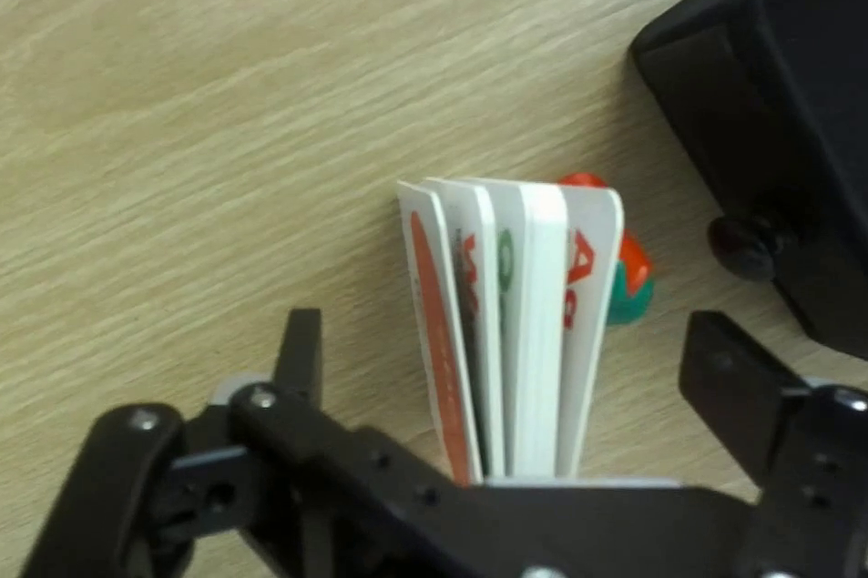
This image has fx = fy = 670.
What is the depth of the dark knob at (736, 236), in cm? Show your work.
Actual size ≈ 2.1 cm
Edge pixels: (712, 222), (775, 260)
Apparent size = √((775 - 712)² + (260 - 222)²) = 74 px
Distance = focal length × actual size / apparent size = 670 × 2.1 / 74 = 19.0 cm
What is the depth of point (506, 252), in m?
0.161
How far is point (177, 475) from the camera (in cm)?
10.4
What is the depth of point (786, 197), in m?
0.195
